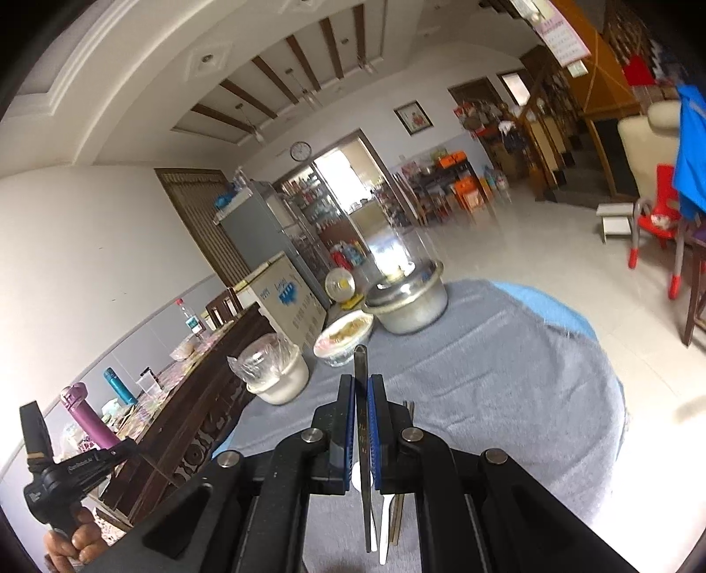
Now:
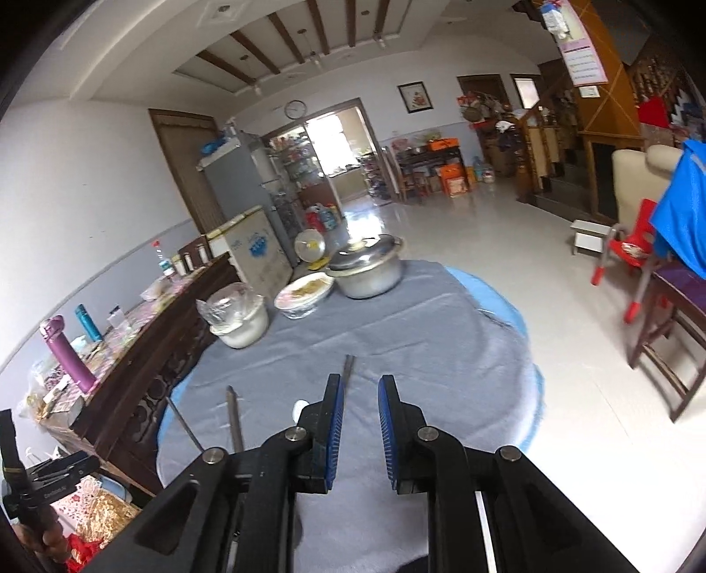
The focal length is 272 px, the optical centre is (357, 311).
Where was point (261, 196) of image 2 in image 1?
[283, 242]
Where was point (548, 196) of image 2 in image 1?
[565, 189]
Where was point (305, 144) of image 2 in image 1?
[317, 184]
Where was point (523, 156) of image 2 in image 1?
[531, 153]
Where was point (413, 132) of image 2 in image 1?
[420, 153]
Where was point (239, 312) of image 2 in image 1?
[275, 366]
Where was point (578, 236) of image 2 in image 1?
[605, 222]
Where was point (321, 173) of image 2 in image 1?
[338, 211]
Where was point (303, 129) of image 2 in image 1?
[312, 169]
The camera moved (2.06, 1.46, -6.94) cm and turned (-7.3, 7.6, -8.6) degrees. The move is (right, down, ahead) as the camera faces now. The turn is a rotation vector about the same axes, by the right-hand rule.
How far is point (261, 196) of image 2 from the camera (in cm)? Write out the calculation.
In image 1: (283, 242)
Lens distortion: too large to triangulate
Depth by eye ≈ 278.8 cm
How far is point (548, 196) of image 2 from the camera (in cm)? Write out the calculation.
In image 1: (565, 189)
Lens distortion: too large to triangulate
Depth by eye ≈ 218.6 cm
